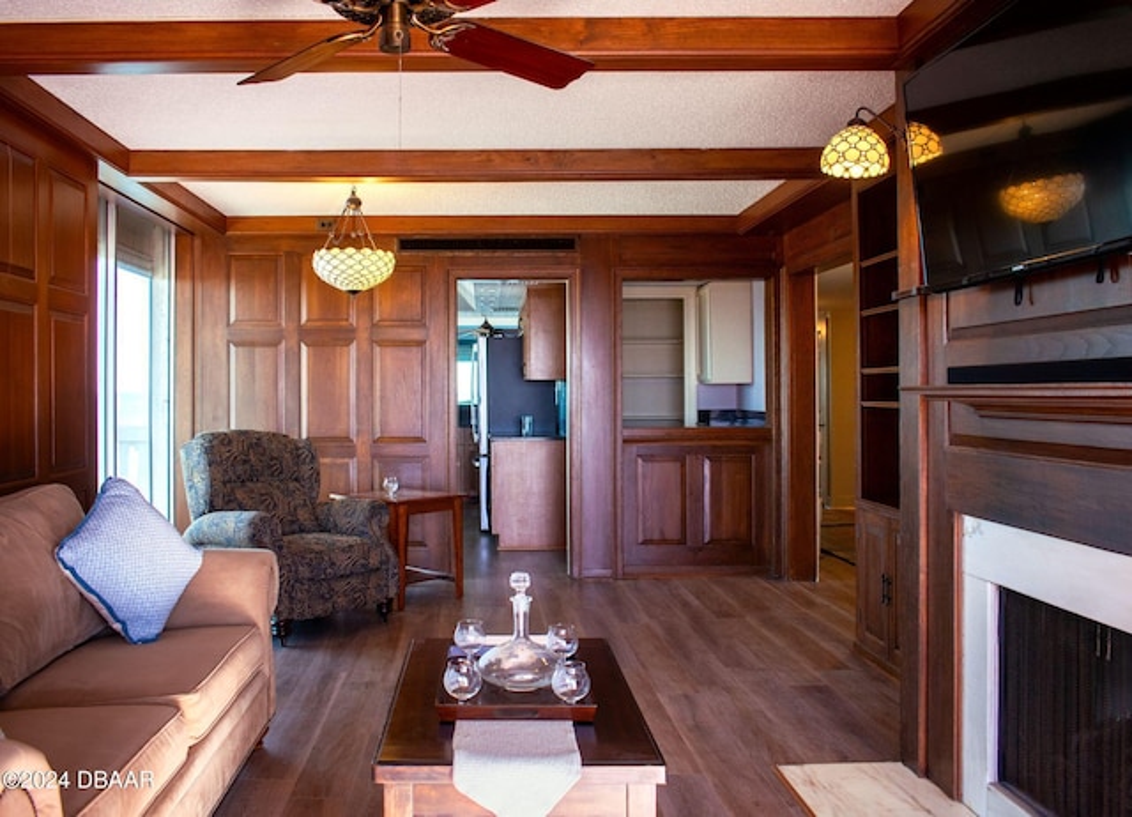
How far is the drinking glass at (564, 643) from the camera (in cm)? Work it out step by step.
Opposite edges: (562, 623), (562, 659)
True span ≈ 10.4 cm
Span in pixels = 659 − 623 = 36 px
Focal length ≈ 800 px
Depth = focal length × true span ÷ span in pixels = 800 × 10.4 ÷ 36 = 231.1 cm
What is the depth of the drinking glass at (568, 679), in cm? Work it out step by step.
Opposite edges: (570, 659), (570, 704)
True span ≈ 11.3 cm
Span in pixels = 704 − 659 = 45 px
Depth = focal length × true span ÷ span in pixels = 800 × 11.3 ÷ 45 = 200.9 cm
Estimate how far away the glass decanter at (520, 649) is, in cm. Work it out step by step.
Opposite edges: (529, 574), (488, 682)
True span ≈ 31.8 cm
Span in pixels = √((529 − 488)² + (682 − 574)²) = 116 px
Depth = focal length × true span ÷ span in pixels = 800 × 31.8 ÷ 116 = 219.3 cm
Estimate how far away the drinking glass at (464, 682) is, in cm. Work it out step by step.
Opposite edges: (462, 656), (462, 702)
True span ≈ 11.6 cm
Span in pixels = 702 − 656 = 46 px
Depth = focal length × true span ÷ span in pixels = 800 × 11.6 ÷ 46 = 201.7 cm
